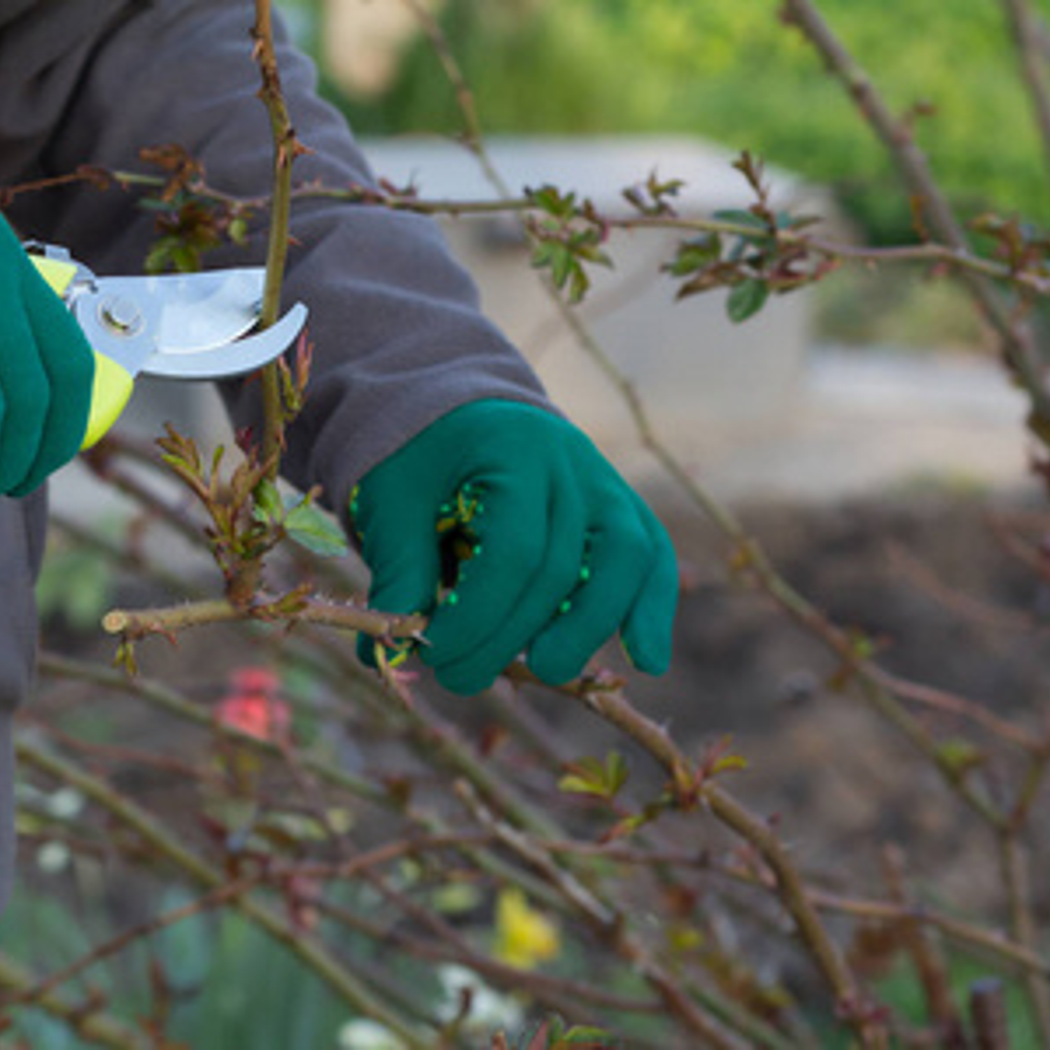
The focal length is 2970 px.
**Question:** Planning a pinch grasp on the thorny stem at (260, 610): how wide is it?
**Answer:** 0.3 inches

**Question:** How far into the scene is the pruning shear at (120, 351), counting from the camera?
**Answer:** 43.8 inches

